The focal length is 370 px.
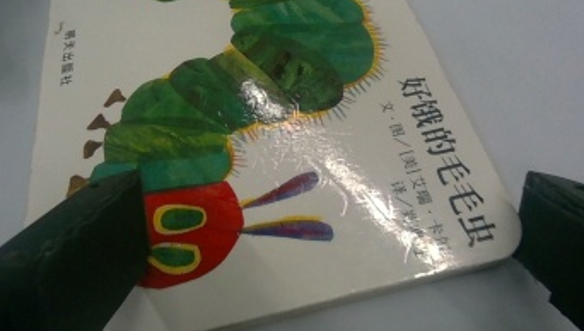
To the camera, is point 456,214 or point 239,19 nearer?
point 456,214

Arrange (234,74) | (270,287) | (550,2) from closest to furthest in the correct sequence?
1. (270,287)
2. (234,74)
3. (550,2)

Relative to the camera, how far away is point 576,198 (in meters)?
0.069

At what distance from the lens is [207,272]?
0.085 m

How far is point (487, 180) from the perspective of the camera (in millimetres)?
88

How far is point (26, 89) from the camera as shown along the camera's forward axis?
0.475 ft

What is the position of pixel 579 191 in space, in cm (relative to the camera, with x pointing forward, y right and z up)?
(7.1, 5.6, -0.5)

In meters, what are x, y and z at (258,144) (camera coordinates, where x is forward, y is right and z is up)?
(0.097, -0.009, 0.006)

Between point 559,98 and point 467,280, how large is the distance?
0.070 meters

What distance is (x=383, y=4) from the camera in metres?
0.118

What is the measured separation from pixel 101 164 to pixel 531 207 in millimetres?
104

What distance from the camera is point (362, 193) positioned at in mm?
89

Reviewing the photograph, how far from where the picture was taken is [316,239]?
86 mm

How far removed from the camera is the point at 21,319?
0.056 m

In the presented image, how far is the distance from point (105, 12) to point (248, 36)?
0.059m

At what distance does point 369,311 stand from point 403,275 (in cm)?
1.3

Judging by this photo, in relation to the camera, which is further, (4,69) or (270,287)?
(4,69)

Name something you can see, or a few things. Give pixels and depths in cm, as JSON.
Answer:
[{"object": "book", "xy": [275, 128], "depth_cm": 9.8}]
